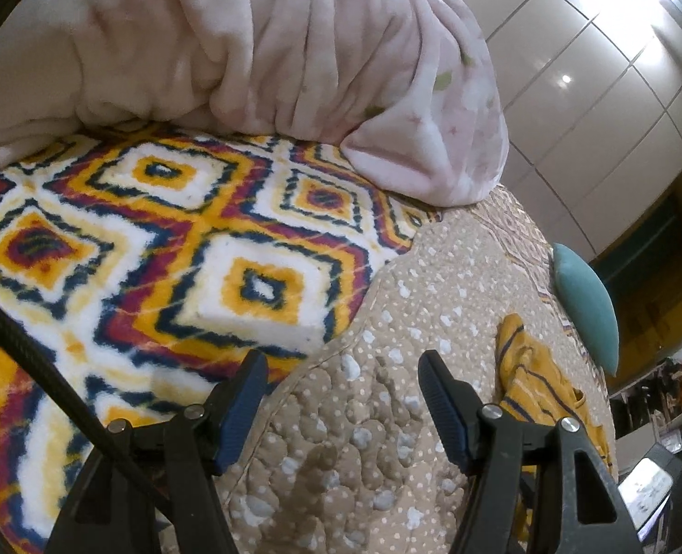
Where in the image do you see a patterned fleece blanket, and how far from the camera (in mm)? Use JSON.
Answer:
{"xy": [139, 256], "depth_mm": 131}

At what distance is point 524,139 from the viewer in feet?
4.85

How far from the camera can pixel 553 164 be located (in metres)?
1.43

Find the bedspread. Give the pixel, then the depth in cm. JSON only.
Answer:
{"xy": [370, 433], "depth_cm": 13.8}

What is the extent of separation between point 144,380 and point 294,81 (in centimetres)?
25.2

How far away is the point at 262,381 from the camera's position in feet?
0.34

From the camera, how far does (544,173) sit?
1500mm

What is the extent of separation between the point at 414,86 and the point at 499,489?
12.31 inches

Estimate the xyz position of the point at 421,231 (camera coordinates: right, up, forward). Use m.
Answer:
(0.095, 0.054, 0.322)

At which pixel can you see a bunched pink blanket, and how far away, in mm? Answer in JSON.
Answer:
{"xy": [301, 61], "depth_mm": 191}

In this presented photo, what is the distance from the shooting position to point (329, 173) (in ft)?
0.96

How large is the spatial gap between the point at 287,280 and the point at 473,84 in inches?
13.27

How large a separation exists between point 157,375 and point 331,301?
0.12 meters

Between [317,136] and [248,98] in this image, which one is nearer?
[248,98]

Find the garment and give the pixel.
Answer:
[532, 377]

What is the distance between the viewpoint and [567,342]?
1.534ft

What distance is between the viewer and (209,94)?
0.598 feet

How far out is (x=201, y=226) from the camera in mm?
166

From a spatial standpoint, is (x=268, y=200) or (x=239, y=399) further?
(x=268, y=200)

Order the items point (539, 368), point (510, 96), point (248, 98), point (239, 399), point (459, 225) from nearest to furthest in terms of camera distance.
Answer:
point (239, 399) → point (248, 98) → point (539, 368) → point (459, 225) → point (510, 96)

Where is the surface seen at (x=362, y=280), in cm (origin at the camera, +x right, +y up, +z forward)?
(1.6, -0.3, 21.5)

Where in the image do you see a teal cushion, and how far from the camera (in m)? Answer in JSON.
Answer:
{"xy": [588, 302], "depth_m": 0.587}
